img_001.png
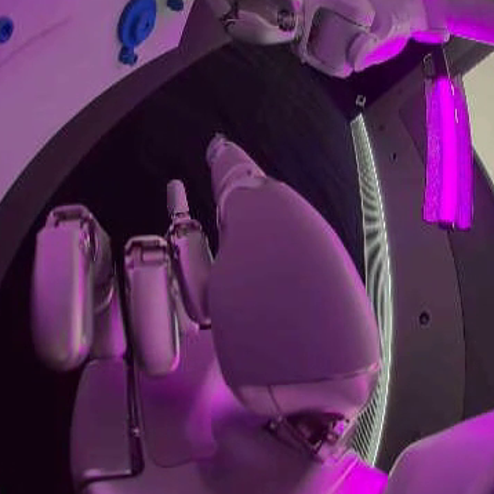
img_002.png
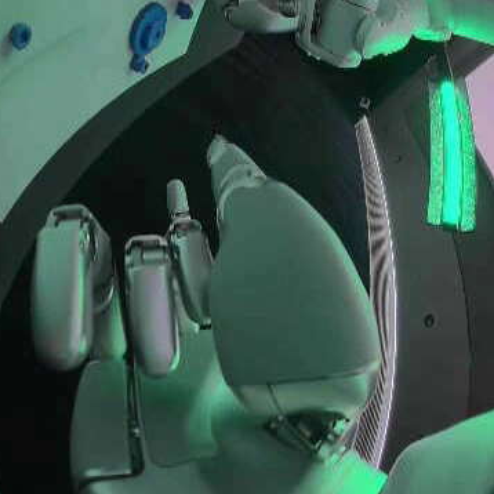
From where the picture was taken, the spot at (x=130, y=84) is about 19.4 centimetres away.
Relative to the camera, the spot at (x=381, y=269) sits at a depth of 120.2 centimetres.
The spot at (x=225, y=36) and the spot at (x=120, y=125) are 39.6 centimetres apart.
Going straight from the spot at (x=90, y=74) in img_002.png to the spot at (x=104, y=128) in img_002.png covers 10.7 centimetres.
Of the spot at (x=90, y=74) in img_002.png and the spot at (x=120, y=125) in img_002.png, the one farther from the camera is the spot at (x=120, y=125) in img_002.png.
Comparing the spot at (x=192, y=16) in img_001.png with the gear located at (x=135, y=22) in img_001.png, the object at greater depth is the spot at (x=192, y=16) in img_001.png.
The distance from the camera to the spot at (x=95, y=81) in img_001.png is 14.0 centimetres.
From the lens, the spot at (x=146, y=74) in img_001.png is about 24.8 centimetres away.
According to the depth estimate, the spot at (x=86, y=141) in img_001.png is 19.9 centimetres from the camera.
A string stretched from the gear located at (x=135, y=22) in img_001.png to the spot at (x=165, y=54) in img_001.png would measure 16.6 centimetres.
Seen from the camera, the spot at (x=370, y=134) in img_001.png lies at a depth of 176.7 centimetres.
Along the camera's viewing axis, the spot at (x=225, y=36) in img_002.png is 39.9 centimetres out.
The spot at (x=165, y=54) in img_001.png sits 25.4 centimetres from the camera.
